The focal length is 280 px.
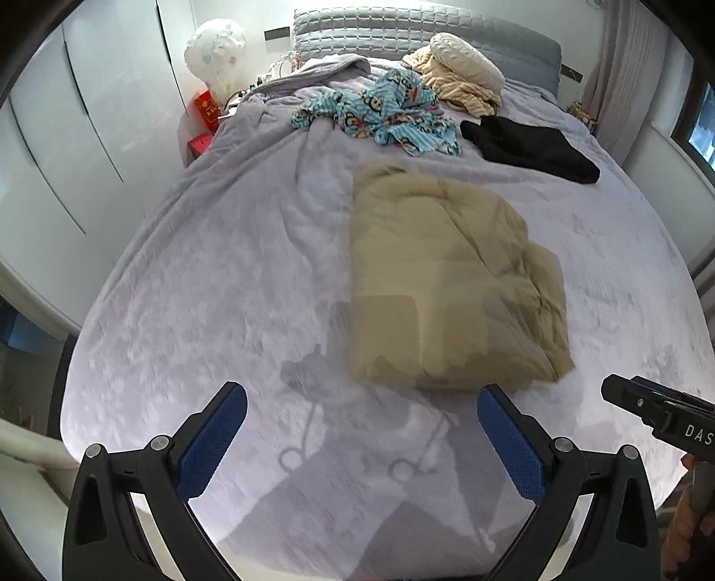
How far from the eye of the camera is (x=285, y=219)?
0.483m

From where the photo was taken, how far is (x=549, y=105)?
880 millimetres

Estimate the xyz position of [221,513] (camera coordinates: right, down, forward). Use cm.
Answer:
(-16.4, 24.9, 23.1)

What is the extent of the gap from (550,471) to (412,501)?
26.0 cm

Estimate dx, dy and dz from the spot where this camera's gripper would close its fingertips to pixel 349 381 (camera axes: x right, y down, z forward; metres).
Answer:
(-0.010, 0.059, 0.207)

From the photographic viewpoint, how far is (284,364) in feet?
1.146

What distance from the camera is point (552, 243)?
469 millimetres

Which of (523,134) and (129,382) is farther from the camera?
(523,134)

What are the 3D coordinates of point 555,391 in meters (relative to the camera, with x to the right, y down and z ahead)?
(0.296, 0.128, 0.322)

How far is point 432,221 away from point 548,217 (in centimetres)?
40.7

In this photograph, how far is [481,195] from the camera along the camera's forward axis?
339mm

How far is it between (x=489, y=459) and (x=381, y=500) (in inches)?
5.53

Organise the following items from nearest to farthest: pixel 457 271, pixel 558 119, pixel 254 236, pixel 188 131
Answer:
1. pixel 457 271
2. pixel 254 236
3. pixel 558 119
4. pixel 188 131

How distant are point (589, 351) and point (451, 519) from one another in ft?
1.185

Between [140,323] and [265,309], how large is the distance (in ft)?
0.808

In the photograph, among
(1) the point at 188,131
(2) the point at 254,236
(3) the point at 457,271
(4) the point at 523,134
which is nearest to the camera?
(3) the point at 457,271

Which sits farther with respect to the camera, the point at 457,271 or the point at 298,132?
the point at 298,132

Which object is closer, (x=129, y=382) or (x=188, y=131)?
(x=129, y=382)

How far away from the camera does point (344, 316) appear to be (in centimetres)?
39.0

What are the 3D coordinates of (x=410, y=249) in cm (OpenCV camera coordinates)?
(6.1, -6.7, 32.0)

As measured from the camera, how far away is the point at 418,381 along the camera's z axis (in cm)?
28.5

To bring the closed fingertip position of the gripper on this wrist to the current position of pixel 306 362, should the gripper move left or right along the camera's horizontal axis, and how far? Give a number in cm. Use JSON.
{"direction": "left", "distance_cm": 6.7}

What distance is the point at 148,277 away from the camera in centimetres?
41.5

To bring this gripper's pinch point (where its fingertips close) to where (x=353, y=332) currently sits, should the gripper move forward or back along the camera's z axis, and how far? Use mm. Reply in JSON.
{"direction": "forward", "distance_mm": 177}

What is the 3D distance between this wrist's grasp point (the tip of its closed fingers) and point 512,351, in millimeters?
198

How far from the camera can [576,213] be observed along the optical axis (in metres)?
0.522

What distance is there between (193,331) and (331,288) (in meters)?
0.230
